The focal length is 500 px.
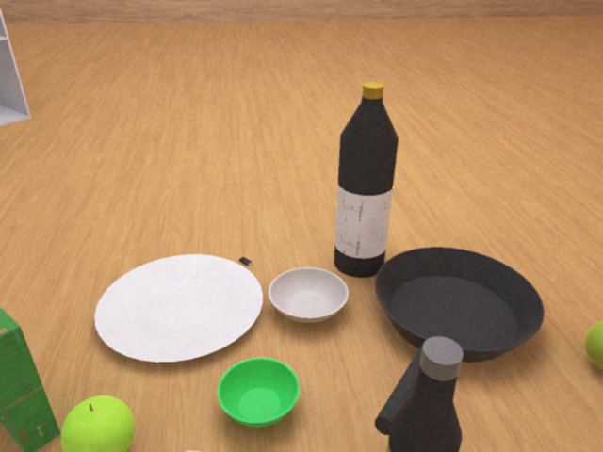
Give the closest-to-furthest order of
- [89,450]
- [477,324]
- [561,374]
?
[89,450] < [561,374] < [477,324]

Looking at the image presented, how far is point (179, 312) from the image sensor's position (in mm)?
761

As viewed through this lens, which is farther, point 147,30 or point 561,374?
point 147,30

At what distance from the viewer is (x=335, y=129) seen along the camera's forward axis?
4.726ft

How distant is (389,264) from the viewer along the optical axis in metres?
0.808

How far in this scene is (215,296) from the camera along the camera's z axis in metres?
0.794

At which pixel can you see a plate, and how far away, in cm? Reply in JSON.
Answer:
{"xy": [178, 308], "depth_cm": 76.8}

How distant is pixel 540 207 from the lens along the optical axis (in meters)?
1.057

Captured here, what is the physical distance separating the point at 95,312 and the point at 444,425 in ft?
1.762

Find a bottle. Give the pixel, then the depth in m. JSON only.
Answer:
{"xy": [365, 185], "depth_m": 0.755}

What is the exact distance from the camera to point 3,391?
0.507 meters

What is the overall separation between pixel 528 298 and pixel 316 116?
947 mm

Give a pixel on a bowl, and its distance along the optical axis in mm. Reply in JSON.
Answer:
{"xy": [258, 391], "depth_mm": 635}

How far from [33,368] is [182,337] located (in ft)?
0.720

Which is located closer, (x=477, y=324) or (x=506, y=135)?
(x=477, y=324)

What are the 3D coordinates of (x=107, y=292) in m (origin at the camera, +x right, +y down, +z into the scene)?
(-0.300, 0.103, 0.781)

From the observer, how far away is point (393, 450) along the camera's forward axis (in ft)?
1.425

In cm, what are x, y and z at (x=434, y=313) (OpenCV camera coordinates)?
(20.2, 13.2, 76.4)

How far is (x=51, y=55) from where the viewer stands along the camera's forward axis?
2.187 m

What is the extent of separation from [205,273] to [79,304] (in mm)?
198
